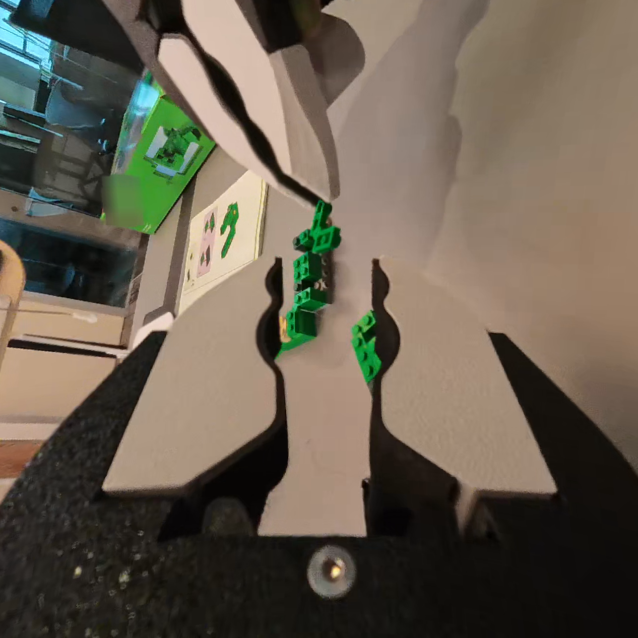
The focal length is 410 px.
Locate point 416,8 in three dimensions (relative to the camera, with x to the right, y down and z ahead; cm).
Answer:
(5.8, -18.7, 22.8)

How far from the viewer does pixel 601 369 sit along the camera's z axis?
12.8cm

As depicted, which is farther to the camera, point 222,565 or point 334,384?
point 334,384

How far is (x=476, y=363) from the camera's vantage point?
0.282 feet

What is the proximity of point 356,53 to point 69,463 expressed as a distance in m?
0.163

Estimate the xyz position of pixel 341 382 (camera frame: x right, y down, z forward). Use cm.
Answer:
(1.3, 3.3, 22.5)

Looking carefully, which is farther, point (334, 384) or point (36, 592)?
point (334, 384)

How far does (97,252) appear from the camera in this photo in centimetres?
387.1

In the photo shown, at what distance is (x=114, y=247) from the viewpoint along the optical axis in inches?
152.81

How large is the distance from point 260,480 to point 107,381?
0.120 feet

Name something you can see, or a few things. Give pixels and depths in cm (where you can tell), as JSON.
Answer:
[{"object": "small stepped block", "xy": [366, 344]}, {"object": "grey table", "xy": [577, 171], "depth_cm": 14.2}, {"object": "open instruction booklet", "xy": [229, 245], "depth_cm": 38.6}, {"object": "long green assembly", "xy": [312, 276], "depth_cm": 24.2}, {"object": "green box", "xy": [157, 161], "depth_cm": 49.4}]

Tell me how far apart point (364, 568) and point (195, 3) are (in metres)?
0.162

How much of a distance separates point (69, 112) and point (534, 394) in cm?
423.1

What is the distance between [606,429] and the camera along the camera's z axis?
12.5 cm

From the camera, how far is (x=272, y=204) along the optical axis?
331 millimetres

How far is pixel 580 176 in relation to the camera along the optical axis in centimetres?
14.1

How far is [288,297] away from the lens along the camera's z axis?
0.284 metres
